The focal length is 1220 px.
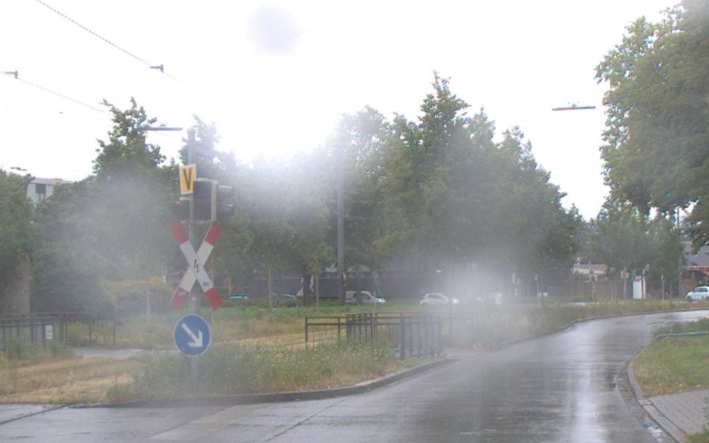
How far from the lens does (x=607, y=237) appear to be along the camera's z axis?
7468 cm

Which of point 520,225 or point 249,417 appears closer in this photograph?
point 249,417

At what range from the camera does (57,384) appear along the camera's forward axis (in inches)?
818

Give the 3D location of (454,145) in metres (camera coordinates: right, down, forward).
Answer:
(3.00, -2.15, 36.70)

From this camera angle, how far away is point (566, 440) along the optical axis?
12.7 metres

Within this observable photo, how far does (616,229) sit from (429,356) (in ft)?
164

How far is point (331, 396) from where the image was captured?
1823cm

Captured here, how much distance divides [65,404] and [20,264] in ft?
125

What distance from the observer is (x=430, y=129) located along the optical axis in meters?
37.0

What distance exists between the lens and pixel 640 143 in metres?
57.3

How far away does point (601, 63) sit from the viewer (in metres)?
60.9

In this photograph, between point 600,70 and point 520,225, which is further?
point 600,70

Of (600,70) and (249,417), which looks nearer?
(249,417)

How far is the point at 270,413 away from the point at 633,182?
37676 millimetres

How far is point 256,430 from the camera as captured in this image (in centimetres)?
1801

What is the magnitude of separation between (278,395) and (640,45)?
44757 millimetres

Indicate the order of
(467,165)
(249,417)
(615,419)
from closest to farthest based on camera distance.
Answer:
(615,419), (249,417), (467,165)

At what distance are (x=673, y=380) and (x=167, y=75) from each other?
9282 mm

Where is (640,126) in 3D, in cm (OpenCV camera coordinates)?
(1338, -425, 5665)

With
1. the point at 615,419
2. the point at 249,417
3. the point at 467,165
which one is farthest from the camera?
the point at 467,165

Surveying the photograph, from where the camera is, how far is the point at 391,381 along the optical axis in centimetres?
2137

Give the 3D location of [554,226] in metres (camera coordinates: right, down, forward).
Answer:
(8.31, 0.17, 50.31)

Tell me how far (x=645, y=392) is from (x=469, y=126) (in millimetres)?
19523
